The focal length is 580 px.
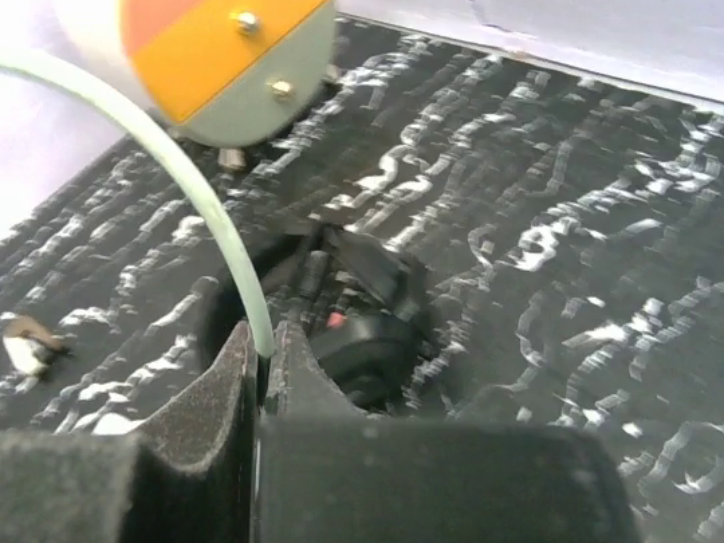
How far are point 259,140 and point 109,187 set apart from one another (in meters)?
0.229

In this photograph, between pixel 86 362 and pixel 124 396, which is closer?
pixel 124 396

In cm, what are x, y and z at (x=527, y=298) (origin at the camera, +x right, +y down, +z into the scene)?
(11.5, 1.9, 42.5)

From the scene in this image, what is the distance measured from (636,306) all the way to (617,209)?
0.280 feet

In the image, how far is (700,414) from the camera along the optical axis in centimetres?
34.5

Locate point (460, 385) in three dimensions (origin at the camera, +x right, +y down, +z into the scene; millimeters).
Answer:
(65, 76, 399)

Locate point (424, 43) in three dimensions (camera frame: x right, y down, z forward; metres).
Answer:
(0.069, -0.258, 0.665)

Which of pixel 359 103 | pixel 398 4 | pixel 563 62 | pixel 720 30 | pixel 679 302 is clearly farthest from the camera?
pixel 398 4

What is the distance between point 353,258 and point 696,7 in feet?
1.076

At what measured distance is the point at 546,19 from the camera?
0.572 meters

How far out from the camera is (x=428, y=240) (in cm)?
48.6

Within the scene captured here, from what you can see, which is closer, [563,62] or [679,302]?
[679,302]

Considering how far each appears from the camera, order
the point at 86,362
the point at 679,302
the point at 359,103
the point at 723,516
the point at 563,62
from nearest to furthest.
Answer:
the point at 723,516 < the point at 679,302 < the point at 86,362 < the point at 563,62 < the point at 359,103

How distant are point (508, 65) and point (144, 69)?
0.352 metres

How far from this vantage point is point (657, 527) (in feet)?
1.044

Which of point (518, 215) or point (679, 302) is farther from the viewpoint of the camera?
point (518, 215)

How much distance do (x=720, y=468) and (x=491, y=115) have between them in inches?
13.58

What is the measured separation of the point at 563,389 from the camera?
0.377 meters

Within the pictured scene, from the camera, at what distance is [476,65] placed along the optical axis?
0.610m

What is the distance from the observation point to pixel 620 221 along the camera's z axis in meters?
0.441

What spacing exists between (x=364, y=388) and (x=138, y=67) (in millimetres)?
343

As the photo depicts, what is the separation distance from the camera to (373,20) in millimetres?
734

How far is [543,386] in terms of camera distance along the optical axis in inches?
15.02
